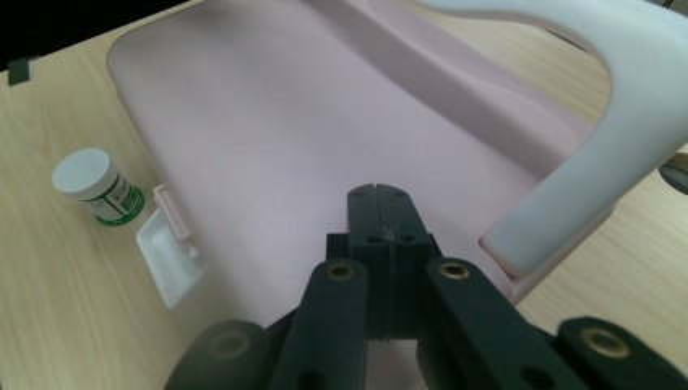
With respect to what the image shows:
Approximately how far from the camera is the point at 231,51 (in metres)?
0.163

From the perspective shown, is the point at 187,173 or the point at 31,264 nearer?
the point at 187,173

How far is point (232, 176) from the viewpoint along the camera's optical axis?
0.115 metres

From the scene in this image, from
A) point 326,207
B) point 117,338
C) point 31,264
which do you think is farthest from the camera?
point 31,264

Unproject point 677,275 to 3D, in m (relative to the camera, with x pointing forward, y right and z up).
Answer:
(0.257, 0.246, -0.058)

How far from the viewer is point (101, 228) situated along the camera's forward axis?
292 mm

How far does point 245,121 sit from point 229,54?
4.9 cm

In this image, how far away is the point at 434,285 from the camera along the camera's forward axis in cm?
6.5

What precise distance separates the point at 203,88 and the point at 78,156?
18.3 cm

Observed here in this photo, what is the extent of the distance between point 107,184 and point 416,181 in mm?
249

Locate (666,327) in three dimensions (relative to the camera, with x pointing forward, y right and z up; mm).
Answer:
(239, 220, -90)

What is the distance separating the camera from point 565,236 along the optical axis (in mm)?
85

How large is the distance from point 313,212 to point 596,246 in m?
0.267

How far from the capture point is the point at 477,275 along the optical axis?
67mm

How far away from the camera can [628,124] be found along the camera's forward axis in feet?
0.238

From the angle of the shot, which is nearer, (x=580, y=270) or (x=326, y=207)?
(x=326, y=207)

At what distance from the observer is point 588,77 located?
0.372 meters
